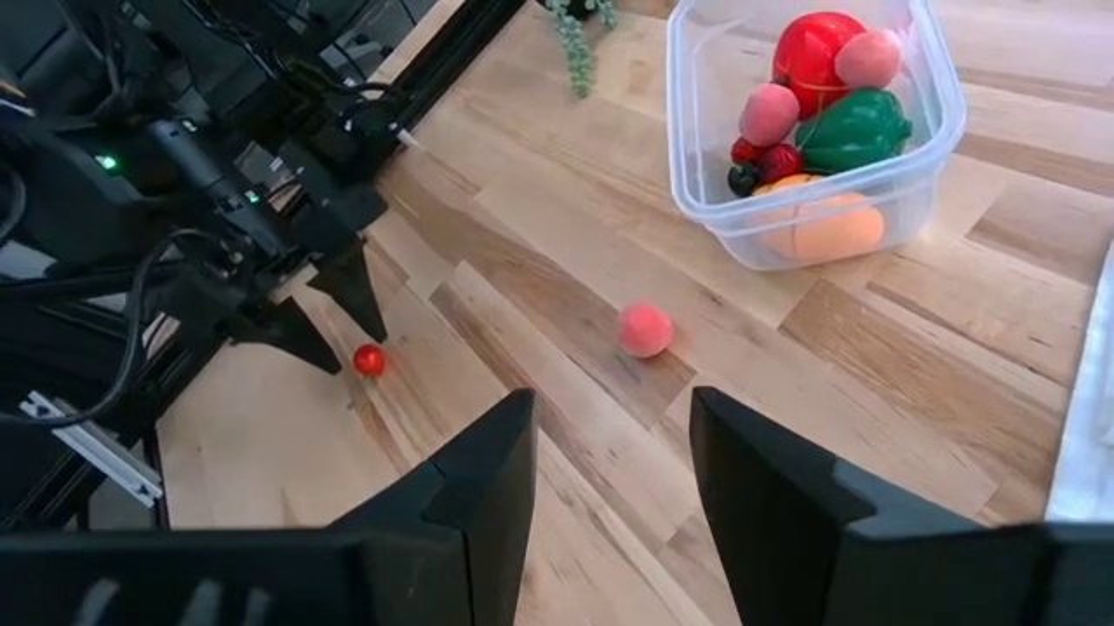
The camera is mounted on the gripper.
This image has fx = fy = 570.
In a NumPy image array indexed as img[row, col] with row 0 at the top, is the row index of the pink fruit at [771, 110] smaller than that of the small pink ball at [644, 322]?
yes
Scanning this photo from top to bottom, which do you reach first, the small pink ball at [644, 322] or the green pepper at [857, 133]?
the green pepper
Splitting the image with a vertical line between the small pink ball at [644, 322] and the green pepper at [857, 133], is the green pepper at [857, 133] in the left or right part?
right
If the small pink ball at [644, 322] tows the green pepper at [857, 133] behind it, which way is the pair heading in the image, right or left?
left
